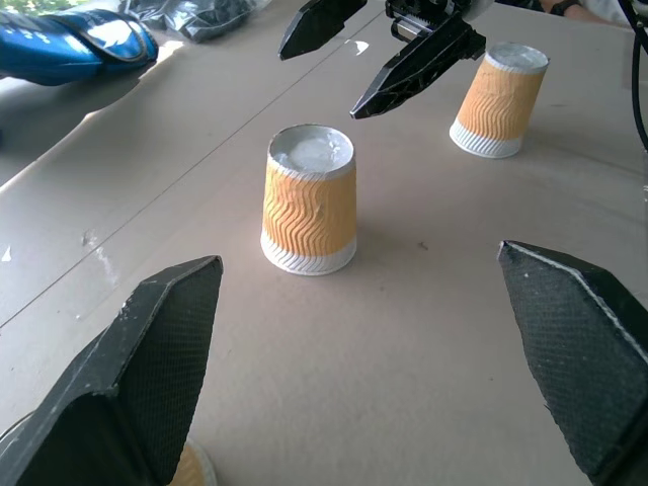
Pixel (72, 371) is how far from the camera? Answer in cm. Number only.
=> 6.1
I need the depth offset of pixel (143, 98) relative to pixel (606, 222), please. Answer in cm. Number only.
=> 9.8
Check whether pixel (208, 193) lies at a greater depth than pixel (492, 440).
=> yes
Is pixel (363, 414) farther from the camera than pixel (536, 194)?
=> no
